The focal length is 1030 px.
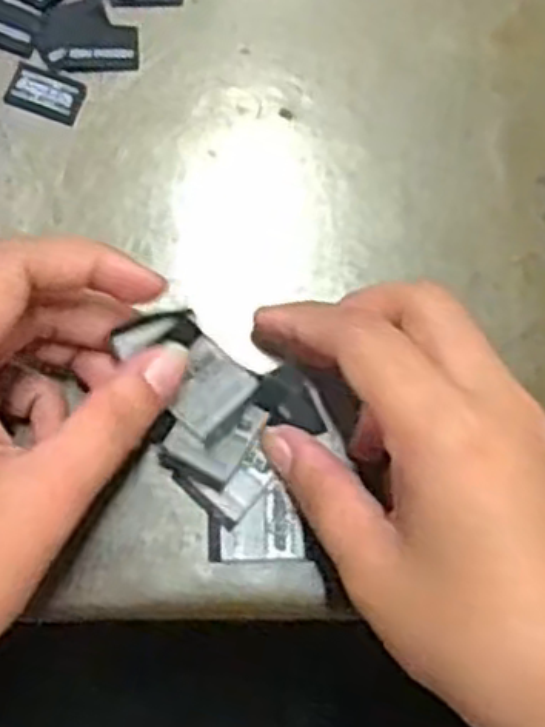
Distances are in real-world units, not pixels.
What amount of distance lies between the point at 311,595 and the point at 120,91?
171 mm

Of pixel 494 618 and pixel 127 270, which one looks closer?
pixel 494 618

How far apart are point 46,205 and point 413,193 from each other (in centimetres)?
12.0

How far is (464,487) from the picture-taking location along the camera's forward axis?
24.7 centimetres

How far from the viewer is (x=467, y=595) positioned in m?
0.247

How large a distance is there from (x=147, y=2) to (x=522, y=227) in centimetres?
14.6

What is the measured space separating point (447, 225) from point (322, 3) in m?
0.088

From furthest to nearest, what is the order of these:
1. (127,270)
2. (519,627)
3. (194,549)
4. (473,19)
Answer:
(473,19) → (194,549) → (127,270) → (519,627)

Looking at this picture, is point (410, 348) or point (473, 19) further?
point (473, 19)

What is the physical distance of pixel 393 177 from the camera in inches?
13.33

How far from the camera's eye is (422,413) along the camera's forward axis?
254 millimetres

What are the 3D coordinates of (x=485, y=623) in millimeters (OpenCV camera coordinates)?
(49, 59, 245)

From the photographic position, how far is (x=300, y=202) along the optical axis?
33.5 centimetres

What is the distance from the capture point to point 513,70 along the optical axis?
0.343 metres

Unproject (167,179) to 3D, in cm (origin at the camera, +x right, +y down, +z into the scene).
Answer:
(-3.4, -6.0, 33.0)

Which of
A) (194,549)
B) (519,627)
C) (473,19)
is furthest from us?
(473,19)

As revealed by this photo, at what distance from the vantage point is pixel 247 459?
12.43 inches

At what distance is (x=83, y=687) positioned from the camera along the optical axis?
17.11 inches

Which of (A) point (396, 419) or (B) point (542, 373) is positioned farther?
(B) point (542, 373)

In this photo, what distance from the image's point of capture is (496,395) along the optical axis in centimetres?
26.3

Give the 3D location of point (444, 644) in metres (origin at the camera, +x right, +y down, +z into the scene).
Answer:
(0.040, 0.066, 0.250)

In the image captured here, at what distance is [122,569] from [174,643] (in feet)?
0.445

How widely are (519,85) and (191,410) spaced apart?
156 mm
